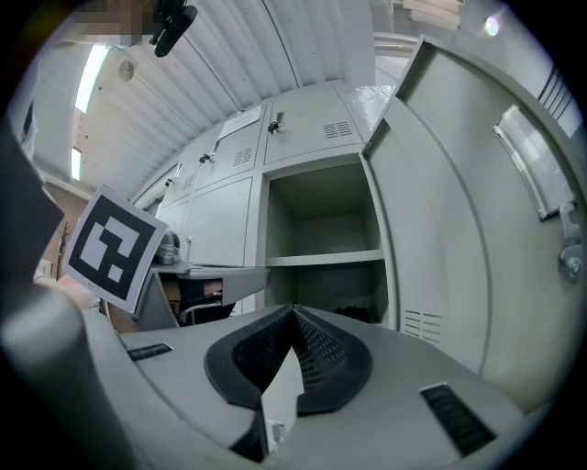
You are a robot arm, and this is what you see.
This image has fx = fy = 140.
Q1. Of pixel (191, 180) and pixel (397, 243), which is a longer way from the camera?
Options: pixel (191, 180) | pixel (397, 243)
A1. pixel (191, 180)

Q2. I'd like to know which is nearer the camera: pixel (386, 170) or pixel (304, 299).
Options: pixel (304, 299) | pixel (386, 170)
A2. pixel (386, 170)

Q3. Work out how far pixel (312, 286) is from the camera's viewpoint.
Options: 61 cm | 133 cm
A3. 61 cm

